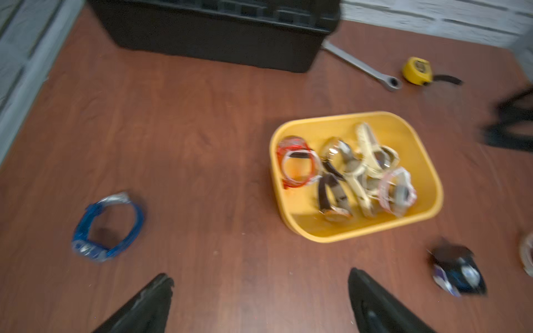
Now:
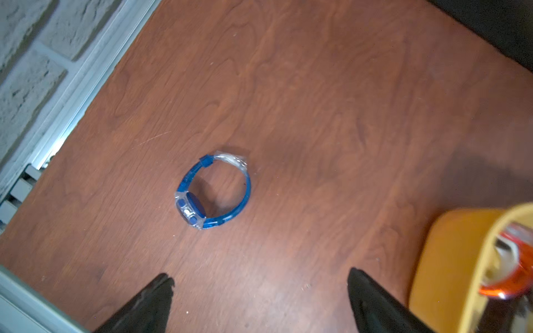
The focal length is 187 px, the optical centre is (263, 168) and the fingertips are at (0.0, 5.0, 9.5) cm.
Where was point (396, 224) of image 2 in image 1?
[253, 178]
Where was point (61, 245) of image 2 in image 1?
out of view
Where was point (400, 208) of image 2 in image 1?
[250, 168]
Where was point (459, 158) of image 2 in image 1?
[268, 124]
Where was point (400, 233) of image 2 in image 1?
[258, 182]
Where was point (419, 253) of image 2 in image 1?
[272, 185]
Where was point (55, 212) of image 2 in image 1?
out of view
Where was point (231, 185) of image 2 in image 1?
[127, 219]
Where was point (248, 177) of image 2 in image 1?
[135, 205]
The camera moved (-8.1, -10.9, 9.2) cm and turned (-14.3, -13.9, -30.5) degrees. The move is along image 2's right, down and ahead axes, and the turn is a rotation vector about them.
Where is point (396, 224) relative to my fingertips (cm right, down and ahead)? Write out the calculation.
In image 1: (253, 178)
Lens distortion: small
Corrected for the turn = (253, 178) rotated by (14.3, 13.9, 30.5) degrees = (306, 138)
Disparity in x = 306 − 396 = -90 px
Pixels from centre = 306 − 263 = 43 px
Depth = (focal length × move right − pixels from centre × move ahead) ÷ disparity = (187 × (-8.1) − 43 × 9.2) ÷ (-90) = (-1514.7 − 395.6) ÷ (-90) = -1910.3 ÷ (-90) = 21.2 cm
Right of the camera ≈ 15.2 cm
Down from the camera ≈ 5.9 cm
Offset = (right, down, depth) − fingertips = (15.2, 5.9, 21.2) − (0.0, 5.0, 9.5) = (15.2, 0.9, 11.7) cm
Would closing now pinch that exact spot? no
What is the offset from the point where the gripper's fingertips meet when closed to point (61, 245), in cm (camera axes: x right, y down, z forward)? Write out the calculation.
In image 1: out of view, so can't triangulate
Estimated depth ≈ 20.6 cm
Right of the camera ≈ -22.4 cm
Down from the camera ≈ 7.9 cm
Offset = (right, down, depth) − fingertips = (-22.4, 7.9, 20.6) − (0.0, 5.0, 9.5) = (-22.4, 2.9, 11.1) cm
Would closing now pinch that exact spot? no
